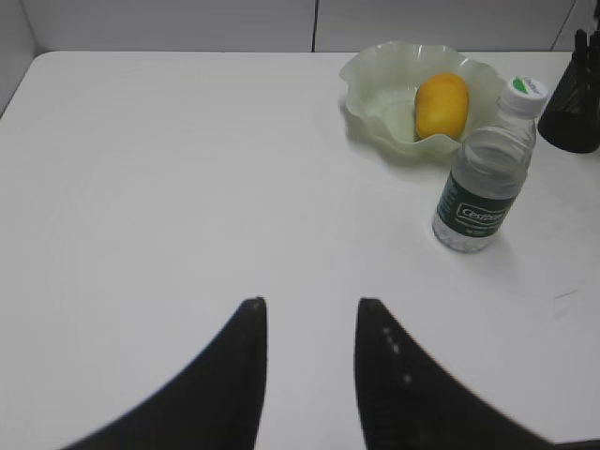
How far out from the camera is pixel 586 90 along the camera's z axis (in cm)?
52.0

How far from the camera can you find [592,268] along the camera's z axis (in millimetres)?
444

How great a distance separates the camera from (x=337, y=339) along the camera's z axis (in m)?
0.376

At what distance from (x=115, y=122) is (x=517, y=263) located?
465mm

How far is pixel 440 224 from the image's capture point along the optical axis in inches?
17.44

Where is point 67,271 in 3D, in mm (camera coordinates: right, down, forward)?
(-203, 55, 406)

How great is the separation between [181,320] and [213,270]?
0.054m

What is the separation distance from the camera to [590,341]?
39.1 cm

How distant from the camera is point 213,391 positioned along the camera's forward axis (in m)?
0.076

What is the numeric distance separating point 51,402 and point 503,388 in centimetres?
33.5

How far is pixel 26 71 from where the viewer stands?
2.003 feet

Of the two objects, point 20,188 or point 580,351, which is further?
point 20,188

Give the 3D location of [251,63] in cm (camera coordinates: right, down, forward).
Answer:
(-6.9, -20.8, 66.1)

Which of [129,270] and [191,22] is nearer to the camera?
[129,270]

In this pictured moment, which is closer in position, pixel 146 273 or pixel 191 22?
pixel 146 273

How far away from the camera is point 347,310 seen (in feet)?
1.296

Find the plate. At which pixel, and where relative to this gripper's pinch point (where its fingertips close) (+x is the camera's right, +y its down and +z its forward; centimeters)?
(371, 81), offset (9.1, -20.3, 48.8)

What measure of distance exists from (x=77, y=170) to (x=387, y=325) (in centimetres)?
47.1
